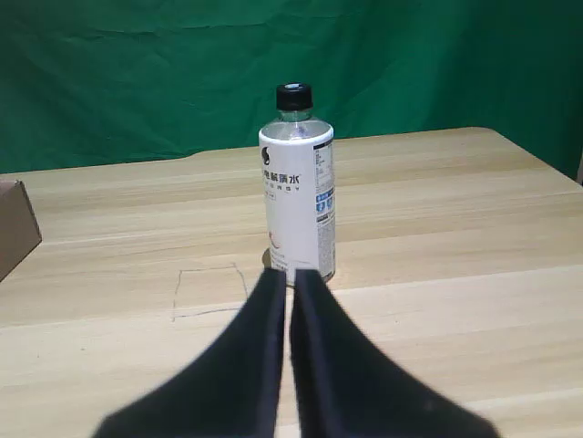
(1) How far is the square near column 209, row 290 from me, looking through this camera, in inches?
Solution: 17 inches
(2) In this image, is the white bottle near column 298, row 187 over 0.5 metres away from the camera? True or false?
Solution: false
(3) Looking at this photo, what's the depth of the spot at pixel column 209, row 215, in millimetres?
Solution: 575 millimetres
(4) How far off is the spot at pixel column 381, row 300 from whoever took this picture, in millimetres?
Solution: 413 millimetres
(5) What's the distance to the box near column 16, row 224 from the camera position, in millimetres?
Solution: 498 millimetres
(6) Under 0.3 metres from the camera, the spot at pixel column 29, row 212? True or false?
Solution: false
